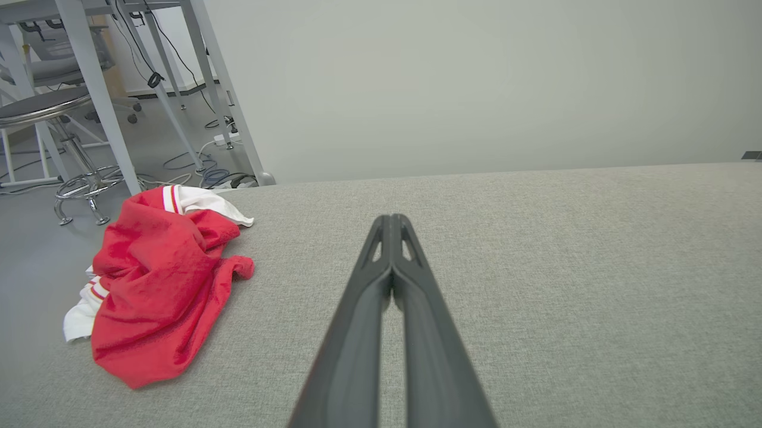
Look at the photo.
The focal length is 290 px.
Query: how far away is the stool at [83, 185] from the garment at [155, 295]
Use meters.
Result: ~1.378 meters
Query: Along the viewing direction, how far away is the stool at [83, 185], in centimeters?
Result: ~114.5 centimeters
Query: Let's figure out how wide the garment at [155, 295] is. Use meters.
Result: ~0.199 meters
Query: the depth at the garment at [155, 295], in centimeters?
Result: ~24.2 centimeters
